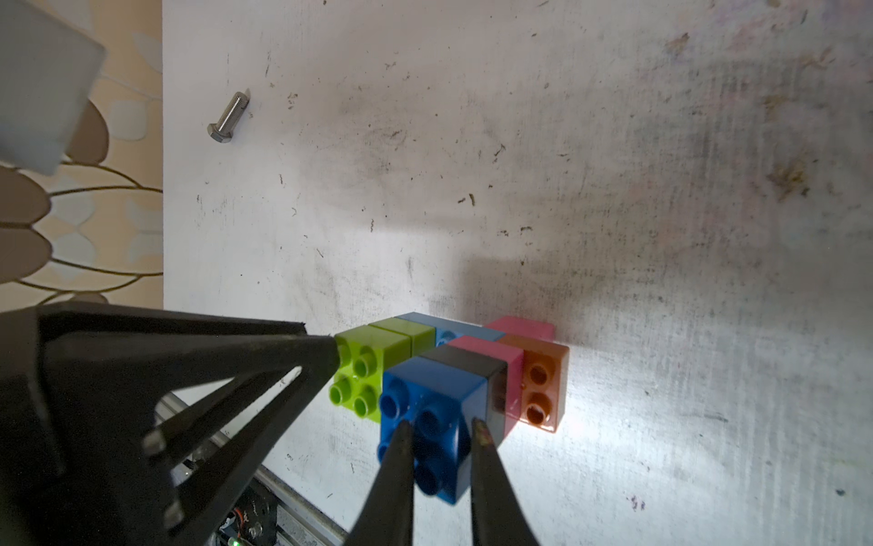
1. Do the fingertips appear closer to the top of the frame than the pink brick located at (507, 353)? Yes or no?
no
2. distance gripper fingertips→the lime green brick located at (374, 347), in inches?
roughly 3 in
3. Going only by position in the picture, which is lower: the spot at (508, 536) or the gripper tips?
the spot at (508, 536)
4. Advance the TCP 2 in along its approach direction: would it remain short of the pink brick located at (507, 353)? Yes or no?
no
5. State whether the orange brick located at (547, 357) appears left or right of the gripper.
right
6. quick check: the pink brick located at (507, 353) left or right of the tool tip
right
